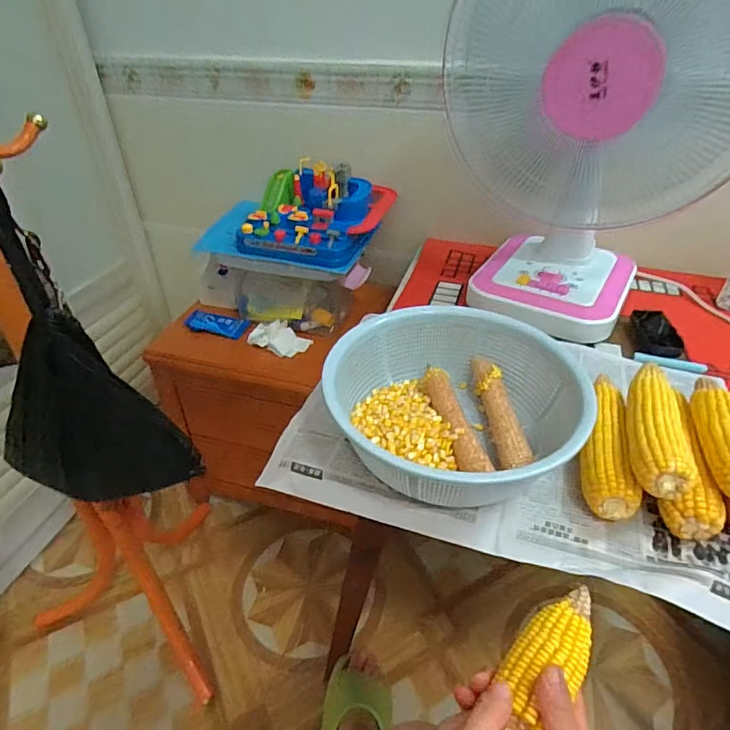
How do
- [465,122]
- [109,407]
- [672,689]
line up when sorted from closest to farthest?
[109,407], [465,122], [672,689]

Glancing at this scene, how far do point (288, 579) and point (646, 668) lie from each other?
753 mm

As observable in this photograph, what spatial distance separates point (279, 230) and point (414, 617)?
0.855m

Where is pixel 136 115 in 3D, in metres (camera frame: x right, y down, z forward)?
(-0.531, -0.580, 1.130)

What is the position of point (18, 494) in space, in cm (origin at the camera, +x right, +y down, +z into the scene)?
(-74.7, 28.0, 104.6)

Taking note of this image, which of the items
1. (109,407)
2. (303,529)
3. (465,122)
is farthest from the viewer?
(303,529)

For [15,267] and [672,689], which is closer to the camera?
[15,267]

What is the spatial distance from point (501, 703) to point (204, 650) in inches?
34.67

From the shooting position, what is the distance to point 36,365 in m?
0.589

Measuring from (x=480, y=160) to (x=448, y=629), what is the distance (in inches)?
36.45

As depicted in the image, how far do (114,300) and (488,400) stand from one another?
1.063 meters

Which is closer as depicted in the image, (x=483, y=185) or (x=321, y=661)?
(x=483, y=185)

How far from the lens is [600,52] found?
0.556 meters

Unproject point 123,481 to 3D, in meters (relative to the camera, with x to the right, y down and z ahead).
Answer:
(-0.340, 0.163, 0.683)

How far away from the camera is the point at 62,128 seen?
102.2 centimetres

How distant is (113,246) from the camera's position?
1231mm

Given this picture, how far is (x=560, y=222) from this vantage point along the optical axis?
828 millimetres

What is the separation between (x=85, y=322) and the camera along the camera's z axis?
3.924ft

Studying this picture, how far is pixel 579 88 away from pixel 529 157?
0.171 m

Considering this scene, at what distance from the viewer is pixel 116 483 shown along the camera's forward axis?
68.1 centimetres

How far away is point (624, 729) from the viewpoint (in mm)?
876

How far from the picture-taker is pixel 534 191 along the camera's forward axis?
2.605ft

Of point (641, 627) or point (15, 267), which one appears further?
point (641, 627)
